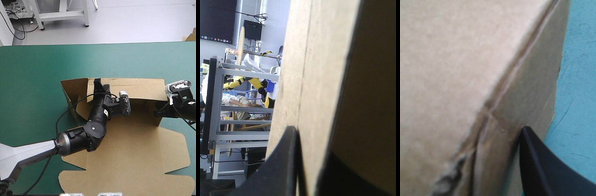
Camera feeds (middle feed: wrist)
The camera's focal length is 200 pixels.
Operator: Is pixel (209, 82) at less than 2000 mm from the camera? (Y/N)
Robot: Y
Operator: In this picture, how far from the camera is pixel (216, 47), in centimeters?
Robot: 497.1 cm
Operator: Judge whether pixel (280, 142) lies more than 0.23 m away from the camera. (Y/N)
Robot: N
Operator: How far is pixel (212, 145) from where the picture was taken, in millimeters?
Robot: 1892 mm
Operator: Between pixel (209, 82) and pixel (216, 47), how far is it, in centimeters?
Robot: 377.9 cm
